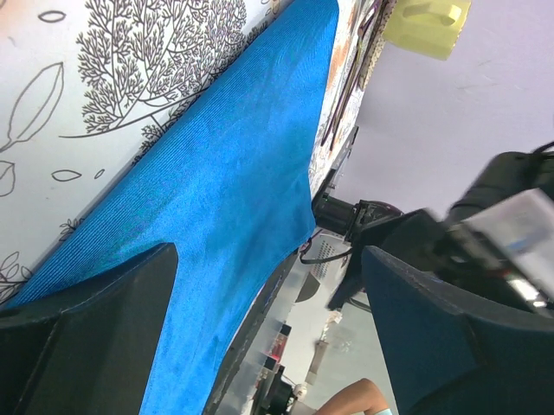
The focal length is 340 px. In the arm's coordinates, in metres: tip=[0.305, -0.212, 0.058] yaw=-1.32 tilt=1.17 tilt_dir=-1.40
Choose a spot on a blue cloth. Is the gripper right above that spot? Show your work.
Blue cloth: pixel (220, 189)
Going straight down, the gripper lands at: (189, 221)
Error right in the image ≈ 0.026 m
Error up in the image ≈ -0.006 m (measured in the arm's xy plane; from this camera angle, the point appears above the landing spot)
Image right, in the arm's axes = (cos(yaw), sin(yaw)) = (cos(-1.32), sin(-1.32)) = (0.248, -0.969)
Image up, in the arm's axes = (-sin(yaw), cos(yaw)) = (0.969, 0.248)
Move = error right × image right + error up × image up = 0.026 × (0.248, -0.969) + (-0.006) × (0.969, 0.248) = (0.001, -0.027) m
Goal = tip + move = (0.305, -0.212) + (0.001, -0.027) = (0.306, -0.239) m
Length of the move = √(0.001² + (-0.027)²) = 0.027 m
Lined up (within 0.02 m)? 0.027 ≥ 0.02, so no
